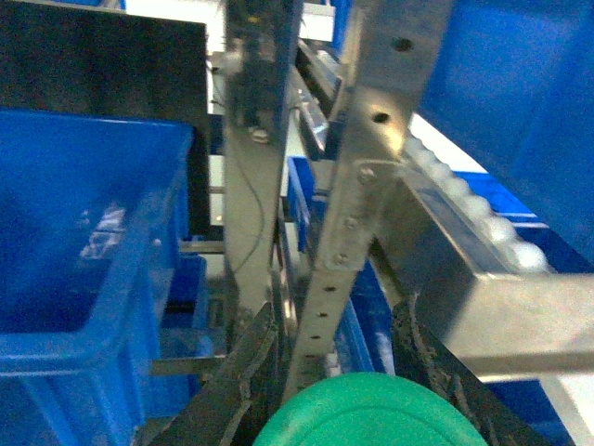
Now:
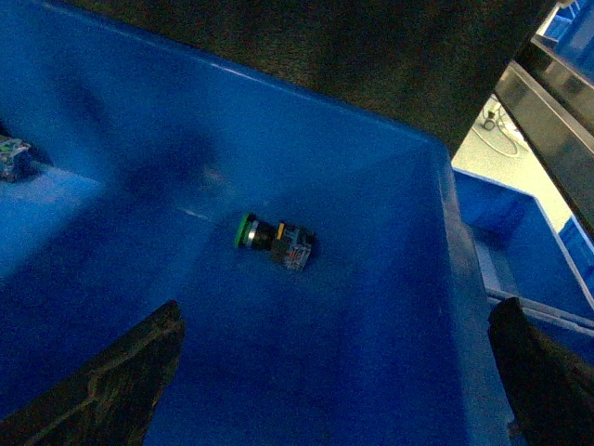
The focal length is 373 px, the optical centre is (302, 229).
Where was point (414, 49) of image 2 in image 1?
[140, 70]
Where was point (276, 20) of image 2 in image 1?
[41, 73]
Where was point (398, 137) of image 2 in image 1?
[154, 127]
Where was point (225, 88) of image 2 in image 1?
[23, 126]
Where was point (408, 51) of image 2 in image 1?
[137, 72]
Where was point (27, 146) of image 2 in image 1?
out of view
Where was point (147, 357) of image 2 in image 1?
on the gripper
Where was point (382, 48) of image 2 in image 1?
[120, 74]
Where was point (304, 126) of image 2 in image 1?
[90, 137]
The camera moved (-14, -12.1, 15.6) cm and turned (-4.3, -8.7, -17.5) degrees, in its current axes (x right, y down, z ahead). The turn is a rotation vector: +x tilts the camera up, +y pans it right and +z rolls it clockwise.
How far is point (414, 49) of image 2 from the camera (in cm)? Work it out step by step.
In image 1: (140, 70)
Lens distortion: small
With the camera's turn undone = (140, 70) rotated by (4.3, 8.7, 17.5) degrees = (256, 10)
Disparity in x = 256 − 414 = -158 px
Pixels from centre = 256 − 302 = -46 px
Depth = (focal length × move right − pixels from centre × move ahead) / disparity = (373 × (-14) − (-46) × 15.6) / (-158) = (-5222 − (-717.6)) / (-158) = -4504.4 / (-158) = 28.5 cm
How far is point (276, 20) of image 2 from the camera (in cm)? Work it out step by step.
In image 1: (41, 73)
Lens distortion: small
With the camera's turn undone = (41, 73) rotated by (4.3, 8.7, 17.5) degrees = (167, -8)
Disparity in x = 167 − 276 = -109 px
Pixels from centre = 167 − 302 = -135 px
Depth = (focal length × move right − pixels from centre × move ahead) / disparity = (373 × (-14) − (-135) × 15.6) / (-109) = (-5222 − (-2106)) / (-109) = -3116 / (-109) = 28.6 cm
